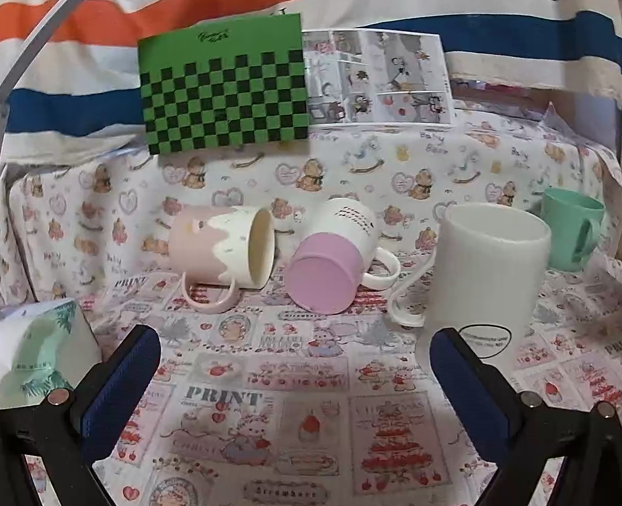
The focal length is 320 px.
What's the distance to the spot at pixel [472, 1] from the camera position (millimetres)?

313 millimetres

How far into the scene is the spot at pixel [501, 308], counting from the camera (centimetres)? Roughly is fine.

16 centimetres

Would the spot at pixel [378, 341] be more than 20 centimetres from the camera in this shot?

yes

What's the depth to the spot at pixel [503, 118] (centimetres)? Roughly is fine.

42 centimetres

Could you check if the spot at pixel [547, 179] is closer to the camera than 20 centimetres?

no

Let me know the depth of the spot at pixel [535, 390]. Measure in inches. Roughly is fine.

7 inches

